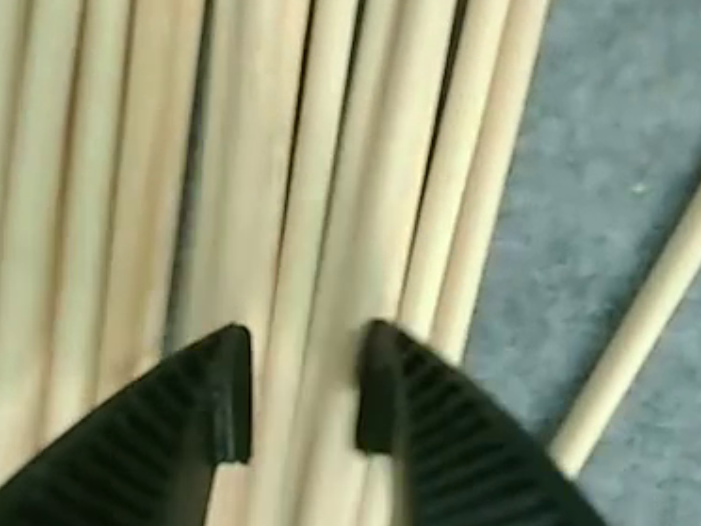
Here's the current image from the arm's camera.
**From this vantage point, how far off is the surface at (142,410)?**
10.4cm

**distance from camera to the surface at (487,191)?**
13.0cm

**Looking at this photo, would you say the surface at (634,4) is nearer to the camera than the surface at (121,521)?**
No

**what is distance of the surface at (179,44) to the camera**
11.7cm

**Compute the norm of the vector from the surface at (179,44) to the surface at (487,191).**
5.1cm

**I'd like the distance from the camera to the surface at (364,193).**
12.6cm

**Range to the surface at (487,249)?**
13.3cm

